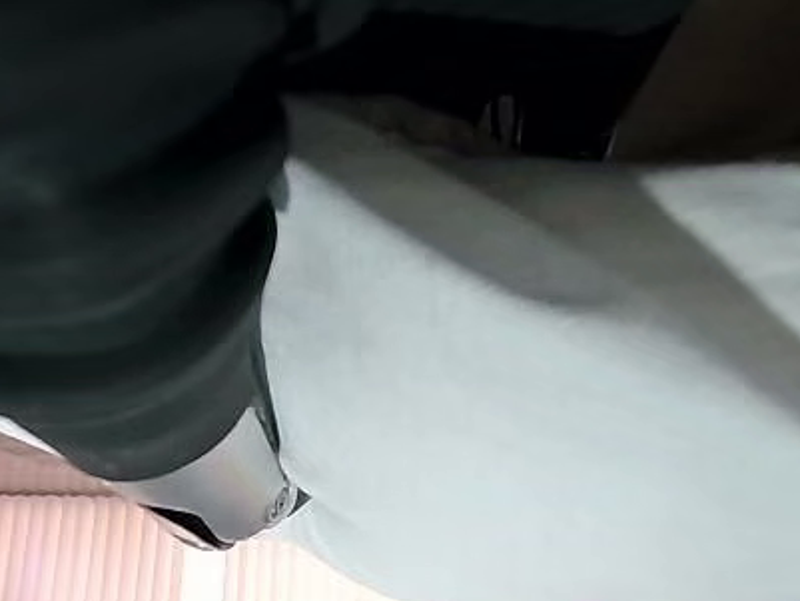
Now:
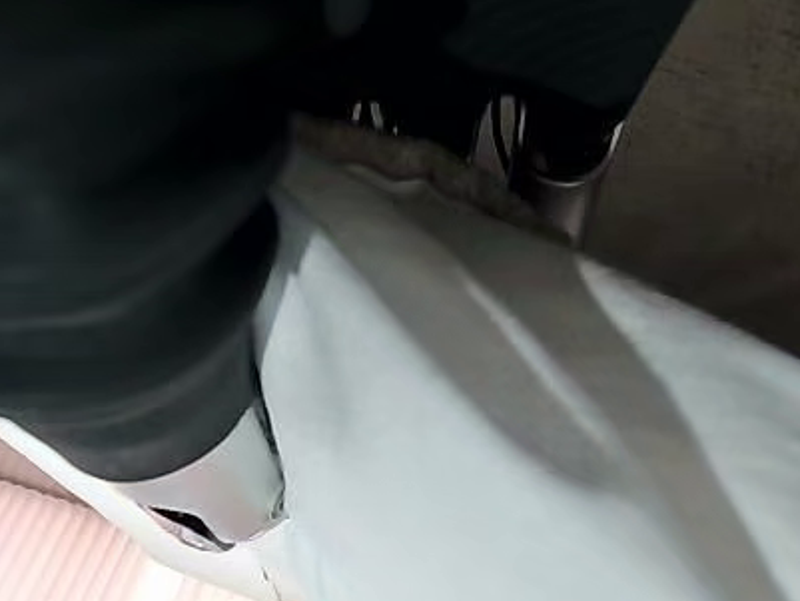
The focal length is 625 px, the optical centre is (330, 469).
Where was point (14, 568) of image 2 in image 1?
[60, 572]
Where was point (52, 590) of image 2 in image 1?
[104, 581]
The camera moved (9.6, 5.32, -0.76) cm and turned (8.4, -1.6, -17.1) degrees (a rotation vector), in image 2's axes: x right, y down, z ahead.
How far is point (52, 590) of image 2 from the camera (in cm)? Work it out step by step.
Same point in image 1: (104, 581)
Lens distortion: small
Corrected for the turn = (104, 581) rotated by (-8.4, 1.6, 17.1) degrees = (80, 604)
Disparity in x = 80 − 52 = 28 px
Pixels from centre = 80 − 330 = -250 px
Depth = (focal length × move right − pixels from centre × move ahead) ÷ disparity = (625 × 9.6 − (-250) × (-0.76)) ÷ 28 = (6000 − 190) ÷ 28 = 5810 ÷ 28 = 207.5 cm
